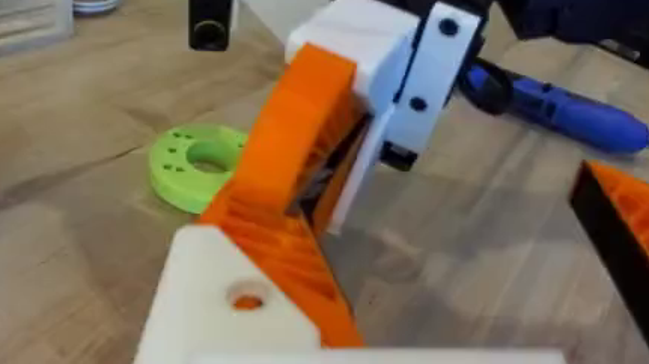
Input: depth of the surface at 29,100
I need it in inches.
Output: 16.9 in
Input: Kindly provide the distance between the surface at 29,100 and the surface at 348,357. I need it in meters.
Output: 0.430 m
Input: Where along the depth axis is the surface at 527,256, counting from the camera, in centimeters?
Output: 43.6 cm
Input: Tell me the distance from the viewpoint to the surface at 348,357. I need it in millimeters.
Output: 83 mm
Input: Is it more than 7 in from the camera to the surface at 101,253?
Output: Yes
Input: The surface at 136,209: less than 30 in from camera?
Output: Yes
